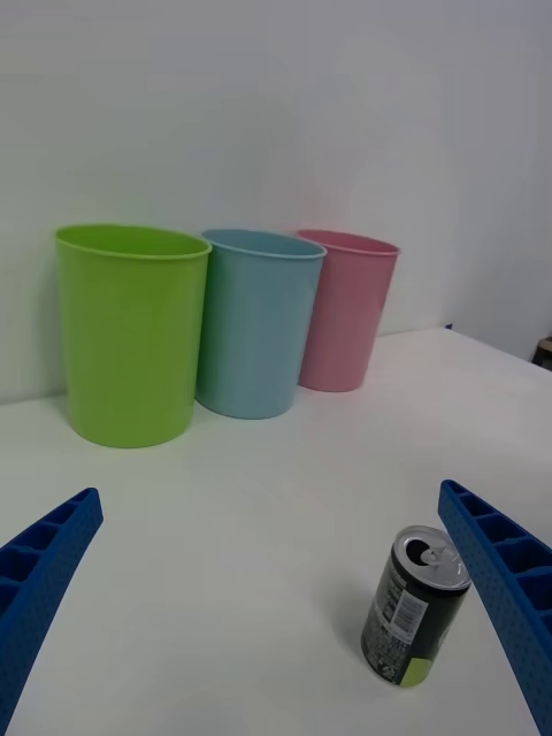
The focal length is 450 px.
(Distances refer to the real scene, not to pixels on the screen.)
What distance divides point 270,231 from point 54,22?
35.4cm

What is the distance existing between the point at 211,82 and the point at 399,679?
63.5 cm

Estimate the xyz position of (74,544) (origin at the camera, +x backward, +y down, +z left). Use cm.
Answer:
(-12.9, 5.0, 5.7)

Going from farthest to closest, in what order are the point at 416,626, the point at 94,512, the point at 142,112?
the point at 142,112 > the point at 416,626 > the point at 94,512

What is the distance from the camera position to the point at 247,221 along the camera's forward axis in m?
0.662

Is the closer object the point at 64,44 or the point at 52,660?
the point at 52,660

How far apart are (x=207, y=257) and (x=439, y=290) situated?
2.356 ft

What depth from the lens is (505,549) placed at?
0.116 m

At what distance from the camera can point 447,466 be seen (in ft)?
1.868

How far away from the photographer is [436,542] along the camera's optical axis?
12.05 inches

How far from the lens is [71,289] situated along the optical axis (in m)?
0.445

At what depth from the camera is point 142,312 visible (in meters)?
0.448

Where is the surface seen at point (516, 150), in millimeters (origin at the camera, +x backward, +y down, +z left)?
(-976, -481, -529)

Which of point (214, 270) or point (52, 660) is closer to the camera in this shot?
point (52, 660)

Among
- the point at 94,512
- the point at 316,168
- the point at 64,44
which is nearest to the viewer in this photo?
the point at 94,512

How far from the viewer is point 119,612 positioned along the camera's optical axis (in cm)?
33.7

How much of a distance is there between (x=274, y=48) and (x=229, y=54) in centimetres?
6.7

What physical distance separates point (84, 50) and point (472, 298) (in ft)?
3.218

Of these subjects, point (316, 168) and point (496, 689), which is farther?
point (316, 168)

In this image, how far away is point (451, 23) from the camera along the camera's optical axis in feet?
2.357

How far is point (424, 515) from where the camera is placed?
478 millimetres

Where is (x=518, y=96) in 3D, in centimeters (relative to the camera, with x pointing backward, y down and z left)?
(-89.8, -55.1, -48.9)

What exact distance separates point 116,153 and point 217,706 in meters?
0.543
